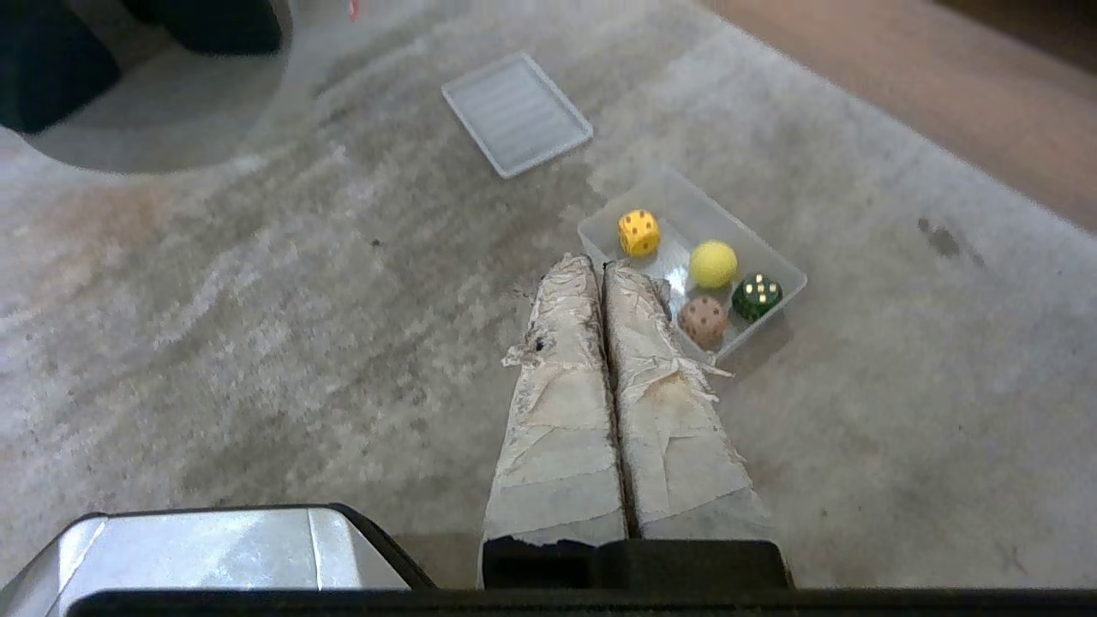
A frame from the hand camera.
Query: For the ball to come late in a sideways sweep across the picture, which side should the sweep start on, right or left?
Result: left
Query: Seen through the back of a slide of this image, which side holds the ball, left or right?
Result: left
